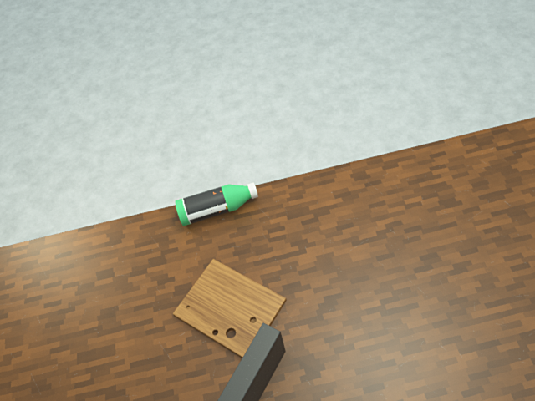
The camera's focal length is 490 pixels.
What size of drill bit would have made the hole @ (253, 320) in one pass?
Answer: Approximately 1.2 cm.
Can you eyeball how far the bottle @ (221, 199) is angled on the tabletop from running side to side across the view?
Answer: Approximately 17°.
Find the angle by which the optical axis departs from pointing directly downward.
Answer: Approximately 35°.
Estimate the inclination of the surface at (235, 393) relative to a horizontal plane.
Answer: Approximately 0°.
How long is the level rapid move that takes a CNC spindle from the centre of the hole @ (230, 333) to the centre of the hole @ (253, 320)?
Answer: Approximately 4.3 cm.
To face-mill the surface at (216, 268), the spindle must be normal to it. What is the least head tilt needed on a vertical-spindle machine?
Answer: Approximately 0°.
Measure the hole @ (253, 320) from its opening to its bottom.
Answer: Approximately 1.0 cm.
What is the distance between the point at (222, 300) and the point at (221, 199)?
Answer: Approximately 19.4 cm.
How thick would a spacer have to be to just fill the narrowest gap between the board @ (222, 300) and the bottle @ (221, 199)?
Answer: Approximately 8.6 cm.
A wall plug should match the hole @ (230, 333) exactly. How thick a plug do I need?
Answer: Approximately 1.8 cm.
